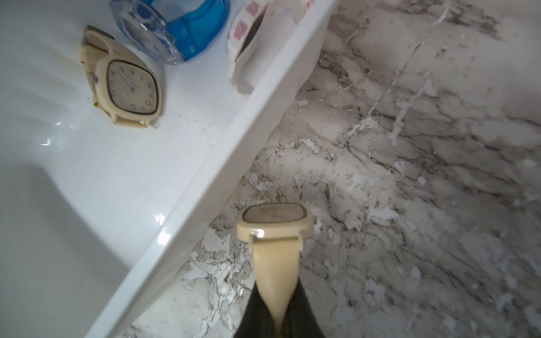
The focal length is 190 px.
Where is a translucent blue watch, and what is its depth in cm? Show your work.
Location: (172, 41)
Edge pixels: (122, 32), (219, 32)
Span in the image = 219 - 122 = 97 px
Real span ≈ 5.9 cm
Distance = focal length · real span / span in the image = 190 · 5.9 / 97 = 11.6 cm
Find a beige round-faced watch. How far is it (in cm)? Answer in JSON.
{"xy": [124, 86], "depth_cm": 11.2}
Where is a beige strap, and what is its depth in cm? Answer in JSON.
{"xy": [271, 284], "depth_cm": 6.3}
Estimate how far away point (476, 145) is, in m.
0.108
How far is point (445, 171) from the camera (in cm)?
10.9
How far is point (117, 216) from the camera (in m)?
0.126
